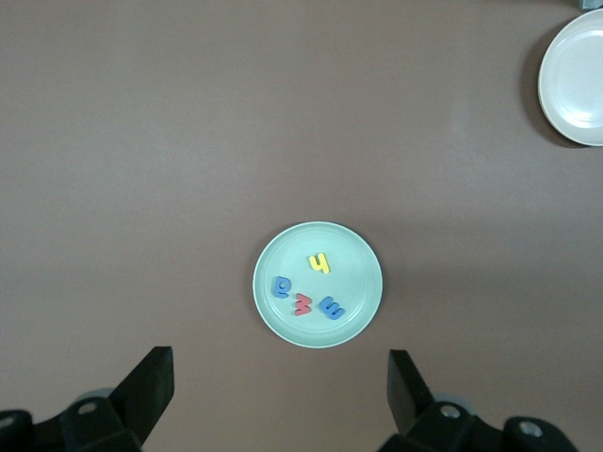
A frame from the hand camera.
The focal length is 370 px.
Q1. Do we move right or left to line up with the green plate at column 344, row 292?
A1. Right.

